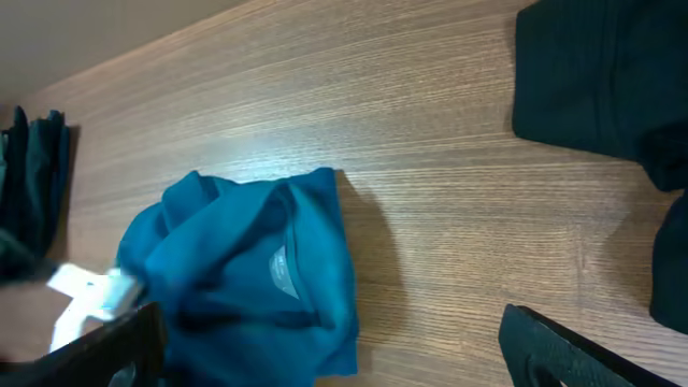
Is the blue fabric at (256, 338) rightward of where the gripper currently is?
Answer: No.
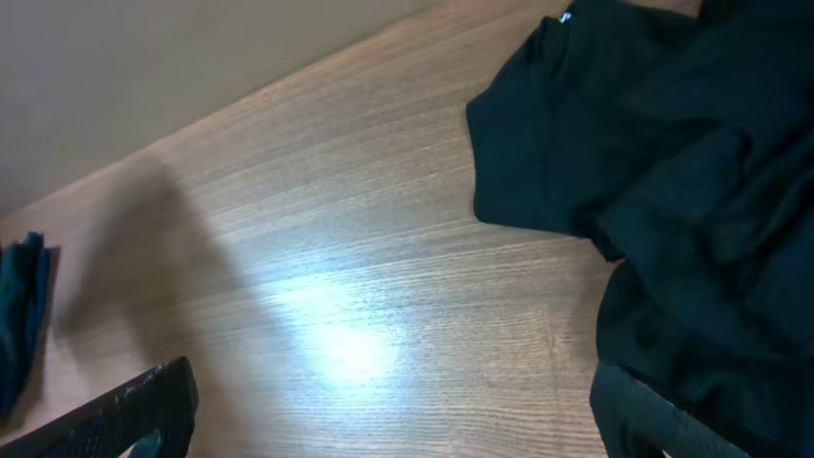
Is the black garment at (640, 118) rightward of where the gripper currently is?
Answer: Yes.
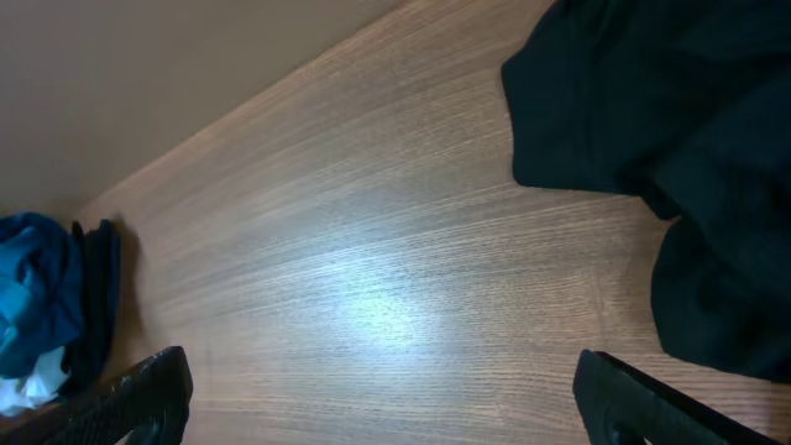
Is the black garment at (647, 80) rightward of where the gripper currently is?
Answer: Yes.
